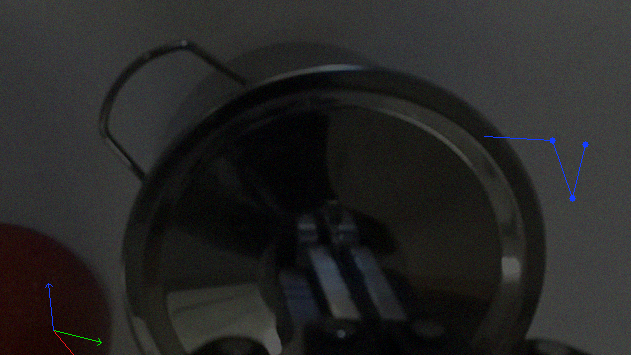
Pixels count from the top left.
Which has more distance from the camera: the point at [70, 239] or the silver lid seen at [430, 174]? the point at [70, 239]
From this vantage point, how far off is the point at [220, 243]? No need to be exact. 0.18 metres
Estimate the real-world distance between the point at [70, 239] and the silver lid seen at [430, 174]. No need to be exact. 0.13 metres
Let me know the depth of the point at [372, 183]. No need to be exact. 0.18 metres
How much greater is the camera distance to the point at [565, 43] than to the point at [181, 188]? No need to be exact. 0.06 metres
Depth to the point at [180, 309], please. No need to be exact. 0.18 metres
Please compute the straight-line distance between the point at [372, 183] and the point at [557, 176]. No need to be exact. 0.10 metres
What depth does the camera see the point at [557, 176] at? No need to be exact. 0.25 metres
